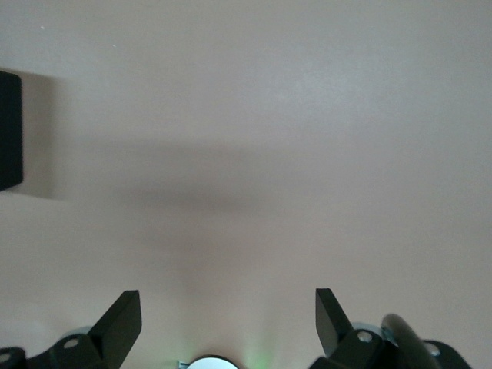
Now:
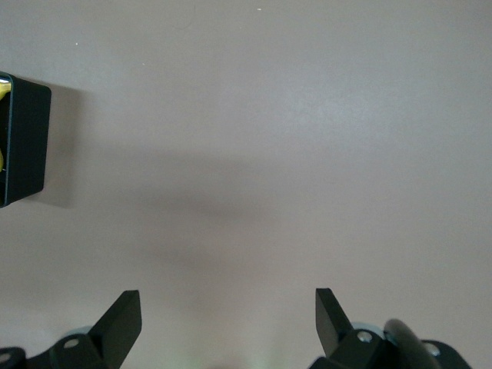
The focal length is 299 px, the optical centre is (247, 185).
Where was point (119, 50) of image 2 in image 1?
[88, 31]
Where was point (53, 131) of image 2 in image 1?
[28, 121]
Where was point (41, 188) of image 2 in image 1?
[21, 180]
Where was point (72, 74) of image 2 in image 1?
[41, 59]
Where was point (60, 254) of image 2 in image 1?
[47, 246]
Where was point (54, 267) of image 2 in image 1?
[43, 260]
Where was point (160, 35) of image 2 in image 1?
[129, 13]
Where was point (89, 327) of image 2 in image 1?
on the gripper
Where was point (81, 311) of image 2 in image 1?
[74, 302]
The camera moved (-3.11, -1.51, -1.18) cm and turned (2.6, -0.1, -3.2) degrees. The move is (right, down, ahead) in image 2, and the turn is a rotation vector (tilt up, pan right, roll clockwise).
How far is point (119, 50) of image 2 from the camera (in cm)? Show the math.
Match in image 1: (88, 31)
Lens distortion: small
With the camera's turn undone = (88, 31) rotated by (-2.6, 0.1, 3.2) degrees = (100, 40)
Disparity in x = 100 - 119 = -19 px
Pixels from centre = 100 - 247 = -147 px
Depth = (focal length * move right - pixels from centre * move ahead) / disparity = (299 * (-3.11) - (-147) * (-1.18)) / (-19) = (-929.89 - 173.46) / (-19) = -1103.35 / (-19) = 58.1 cm
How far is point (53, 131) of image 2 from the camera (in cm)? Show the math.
Match in image 1: (28, 121)
Lens distortion: small
With the camera's turn undone = (28, 121) rotated by (-2.6, 0.1, 3.2) degrees = (34, 123)
Disparity in x = 34 - 53 = -19 px
Pixels from centre = 34 - 247 = -213 px
Depth = (focal length * move right - pixels from centre * move ahead) / disparity = (299 * (-3.11) - (-213) * (-1.18)) / (-19) = (-929.89 - 251.34) / (-19) = -1181.23 / (-19) = 62.2 cm
